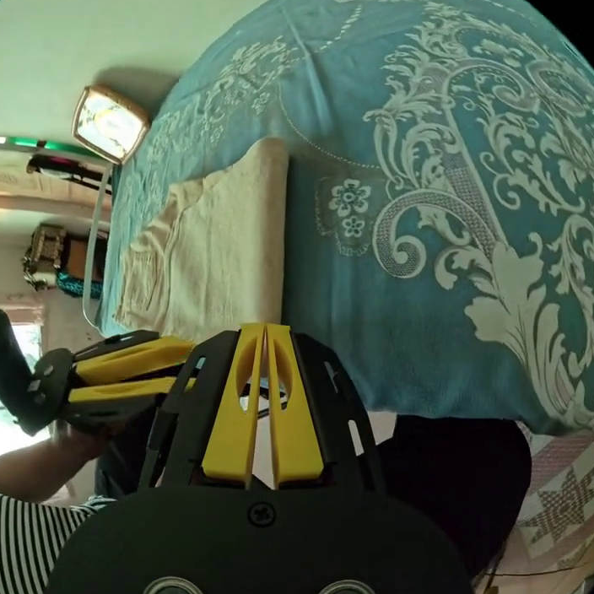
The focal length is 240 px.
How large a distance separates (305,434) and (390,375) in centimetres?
12.6

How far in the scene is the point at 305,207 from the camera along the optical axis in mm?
243

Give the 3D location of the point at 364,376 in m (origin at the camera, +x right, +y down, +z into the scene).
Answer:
(0.057, 0.063, 0.183)

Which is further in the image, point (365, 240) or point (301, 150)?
point (301, 150)

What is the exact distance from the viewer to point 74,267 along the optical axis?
1.901m

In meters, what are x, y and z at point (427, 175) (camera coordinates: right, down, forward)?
(0.105, -0.099, 0.167)

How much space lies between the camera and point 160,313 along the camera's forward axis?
1.331 feet

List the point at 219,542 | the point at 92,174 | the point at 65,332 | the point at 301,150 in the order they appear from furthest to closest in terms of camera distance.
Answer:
the point at 65,332 → the point at 92,174 → the point at 301,150 → the point at 219,542

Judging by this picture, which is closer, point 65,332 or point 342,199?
point 342,199

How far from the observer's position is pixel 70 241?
185.8cm

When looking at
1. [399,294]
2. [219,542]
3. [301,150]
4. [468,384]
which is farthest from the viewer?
[301,150]

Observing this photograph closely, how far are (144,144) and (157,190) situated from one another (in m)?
0.505

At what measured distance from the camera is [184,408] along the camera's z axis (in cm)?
6.6

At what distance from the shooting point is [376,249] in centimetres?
19.1

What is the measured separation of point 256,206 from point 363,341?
0.596 ft

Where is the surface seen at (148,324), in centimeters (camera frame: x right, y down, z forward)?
(-30.9, 4.9, 43.0)

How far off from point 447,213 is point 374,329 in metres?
0.106

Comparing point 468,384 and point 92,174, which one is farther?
point 92,174

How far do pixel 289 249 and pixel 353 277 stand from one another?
80 mm

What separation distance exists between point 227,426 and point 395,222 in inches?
7.24

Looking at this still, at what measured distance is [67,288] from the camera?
207.0 centimetres

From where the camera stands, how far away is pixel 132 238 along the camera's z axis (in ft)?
2.278

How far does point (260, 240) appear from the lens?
0.252m
